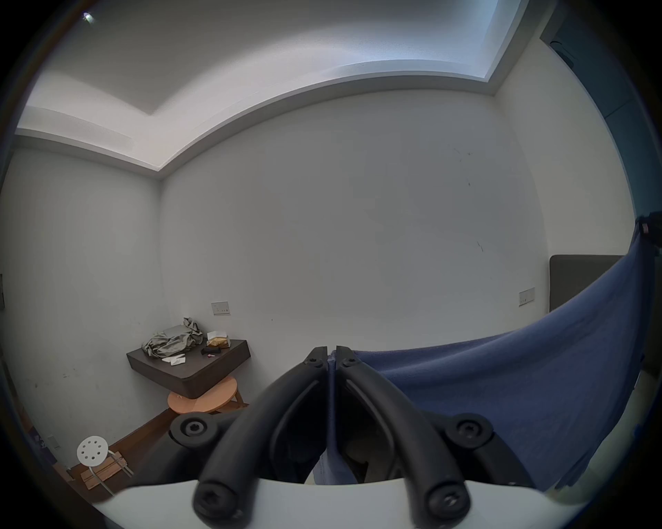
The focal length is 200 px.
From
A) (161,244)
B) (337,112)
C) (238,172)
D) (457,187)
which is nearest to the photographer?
(457,187)

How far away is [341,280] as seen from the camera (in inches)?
44.38

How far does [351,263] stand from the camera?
43.81 inches

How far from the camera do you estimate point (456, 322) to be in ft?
3.269

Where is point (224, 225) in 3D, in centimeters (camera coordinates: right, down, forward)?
(-78.0, -29.2, 127.8)

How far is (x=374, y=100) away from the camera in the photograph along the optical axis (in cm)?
103.7

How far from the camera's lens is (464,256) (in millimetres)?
979

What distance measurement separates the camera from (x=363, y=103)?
1054 mm

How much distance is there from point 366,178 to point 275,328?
1.106m

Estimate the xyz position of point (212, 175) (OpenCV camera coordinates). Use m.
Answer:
(-0.966, -0.734, 1.301)

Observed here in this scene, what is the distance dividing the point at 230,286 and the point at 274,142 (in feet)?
3.557

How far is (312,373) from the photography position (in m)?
0.083

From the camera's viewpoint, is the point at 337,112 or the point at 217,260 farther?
the point at 217,260

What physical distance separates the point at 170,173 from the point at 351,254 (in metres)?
2.000

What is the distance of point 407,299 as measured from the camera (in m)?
1.057

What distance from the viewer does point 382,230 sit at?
1.072m

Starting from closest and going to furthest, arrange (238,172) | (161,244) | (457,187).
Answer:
(457,187) < (238,172) < (161,244)

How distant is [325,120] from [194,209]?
1.255 meters

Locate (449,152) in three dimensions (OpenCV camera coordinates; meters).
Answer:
(0.748, -0.718, 0.962)

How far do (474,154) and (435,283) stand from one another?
906 mm

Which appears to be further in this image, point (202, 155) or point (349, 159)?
point (202, 155)

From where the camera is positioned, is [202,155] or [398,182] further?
[202,155]

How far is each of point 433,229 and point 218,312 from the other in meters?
1.582
